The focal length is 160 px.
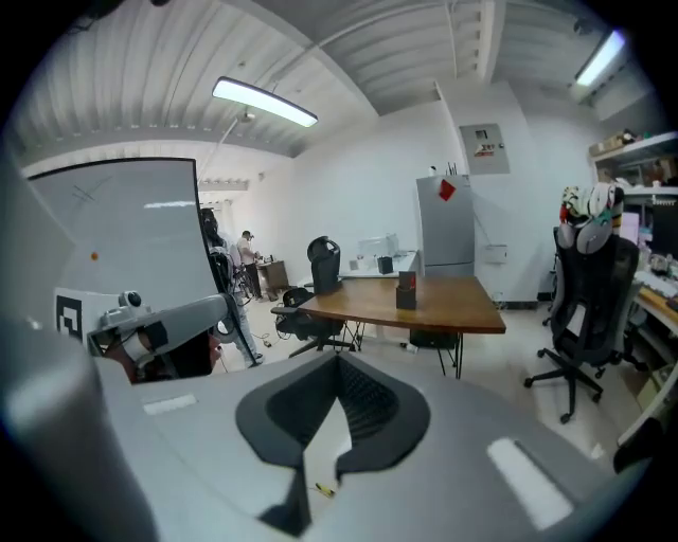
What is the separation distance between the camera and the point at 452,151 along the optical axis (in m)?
1.43

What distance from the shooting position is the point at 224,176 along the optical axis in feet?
8.54

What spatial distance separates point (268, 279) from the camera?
128.52 inches

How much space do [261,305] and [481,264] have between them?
11.861 ft

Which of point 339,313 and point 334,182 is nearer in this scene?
point 339,313

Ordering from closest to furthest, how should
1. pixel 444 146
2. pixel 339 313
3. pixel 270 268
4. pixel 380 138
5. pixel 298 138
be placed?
pixel 339 313
pixel 444 146
pixel 380 138
pixel 298 138
pixel 270 268

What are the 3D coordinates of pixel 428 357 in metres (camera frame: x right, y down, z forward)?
(0.765, 0.743, 1.193)

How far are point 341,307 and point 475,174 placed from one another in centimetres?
198.4

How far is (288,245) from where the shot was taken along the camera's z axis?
10.432ft

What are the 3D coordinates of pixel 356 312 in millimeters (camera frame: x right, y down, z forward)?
(77, 197, 751)

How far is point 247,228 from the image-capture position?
3790mm

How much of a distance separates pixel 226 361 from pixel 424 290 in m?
2.08

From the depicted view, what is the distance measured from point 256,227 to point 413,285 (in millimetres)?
3885

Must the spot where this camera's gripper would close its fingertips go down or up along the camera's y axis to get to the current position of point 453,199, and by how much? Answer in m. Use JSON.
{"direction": "up", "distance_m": 0.718}

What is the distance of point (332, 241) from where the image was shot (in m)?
1.20

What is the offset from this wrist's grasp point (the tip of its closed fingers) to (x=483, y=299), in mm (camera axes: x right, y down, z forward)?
(679, 75, 492)

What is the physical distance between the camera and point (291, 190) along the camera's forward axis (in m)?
2.75

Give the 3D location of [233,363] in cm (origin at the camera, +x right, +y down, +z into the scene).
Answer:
(-116.1, 100.0, 141.2)

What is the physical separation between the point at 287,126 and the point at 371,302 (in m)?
2.70

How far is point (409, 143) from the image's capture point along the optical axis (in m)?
1.65

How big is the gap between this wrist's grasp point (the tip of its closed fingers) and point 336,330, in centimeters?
120.7

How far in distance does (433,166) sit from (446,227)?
2.057ft

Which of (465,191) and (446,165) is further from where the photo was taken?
(446,165)

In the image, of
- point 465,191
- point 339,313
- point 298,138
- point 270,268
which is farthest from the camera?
point 270,268

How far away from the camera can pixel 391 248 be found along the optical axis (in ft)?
4.98

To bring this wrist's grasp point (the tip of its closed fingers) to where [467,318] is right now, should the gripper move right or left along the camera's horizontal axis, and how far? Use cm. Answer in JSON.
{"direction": "right", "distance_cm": 50.1}

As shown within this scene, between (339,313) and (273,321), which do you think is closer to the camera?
(339,313)
